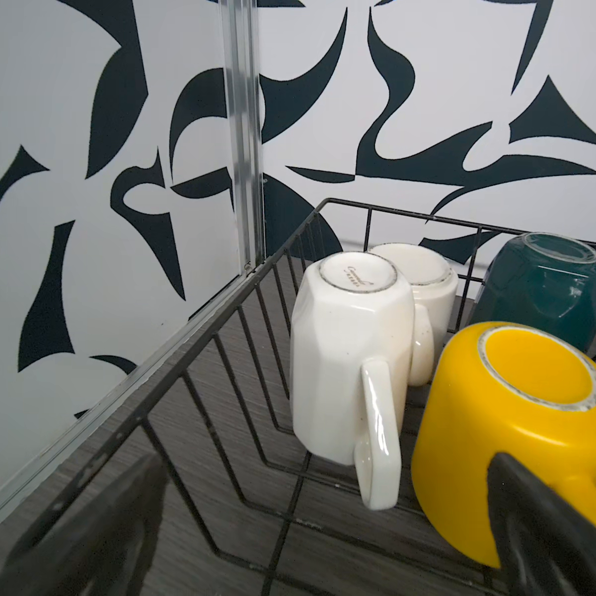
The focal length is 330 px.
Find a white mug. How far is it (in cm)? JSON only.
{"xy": [361, 332], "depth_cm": 14.5}
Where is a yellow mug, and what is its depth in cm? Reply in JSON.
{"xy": [523, 398], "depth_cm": 13.5}
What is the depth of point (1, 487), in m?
0.266
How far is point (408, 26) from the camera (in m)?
0.362
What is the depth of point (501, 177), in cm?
39.5
